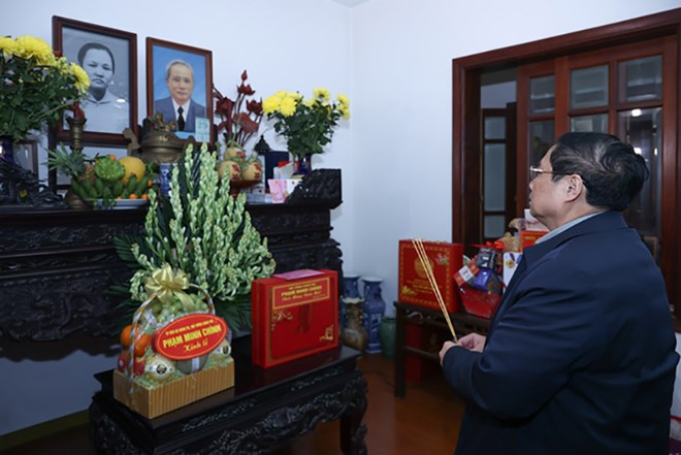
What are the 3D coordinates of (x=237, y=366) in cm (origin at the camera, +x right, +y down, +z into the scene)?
(-40, 54, 187)

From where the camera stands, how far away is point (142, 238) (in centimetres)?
195

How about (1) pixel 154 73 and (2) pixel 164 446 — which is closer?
(2) pixel 164 446

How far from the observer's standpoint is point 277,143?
3480 mm

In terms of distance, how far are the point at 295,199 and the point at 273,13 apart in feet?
5.27

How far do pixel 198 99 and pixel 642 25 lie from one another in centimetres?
244

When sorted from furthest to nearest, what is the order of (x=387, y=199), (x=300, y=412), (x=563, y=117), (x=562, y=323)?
(x=387, y=199) → (x=563, y=117) → (x=300, y=412) → (x=562, y=323)

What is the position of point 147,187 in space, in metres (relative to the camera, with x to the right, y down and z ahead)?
(-0.85, -0.18, 2.12)

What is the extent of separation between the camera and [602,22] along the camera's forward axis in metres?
2.62

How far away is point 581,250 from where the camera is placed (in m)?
1.11

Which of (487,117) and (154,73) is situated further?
(487,117)

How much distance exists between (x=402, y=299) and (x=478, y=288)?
0.58m

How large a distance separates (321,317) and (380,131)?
2160 mm

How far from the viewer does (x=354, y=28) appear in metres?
3.94

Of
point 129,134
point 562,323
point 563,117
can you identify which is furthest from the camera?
point 563,117

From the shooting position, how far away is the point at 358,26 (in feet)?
12.8

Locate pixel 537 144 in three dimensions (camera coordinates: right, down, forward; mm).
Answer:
(1270, -533, 3117)

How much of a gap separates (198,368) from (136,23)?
81.9 inches

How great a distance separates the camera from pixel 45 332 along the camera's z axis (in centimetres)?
174

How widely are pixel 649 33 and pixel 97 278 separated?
2886 mm

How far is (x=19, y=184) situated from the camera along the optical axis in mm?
1809

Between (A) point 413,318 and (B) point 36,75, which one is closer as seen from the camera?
(B) point 36,75

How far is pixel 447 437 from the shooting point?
2.55 m
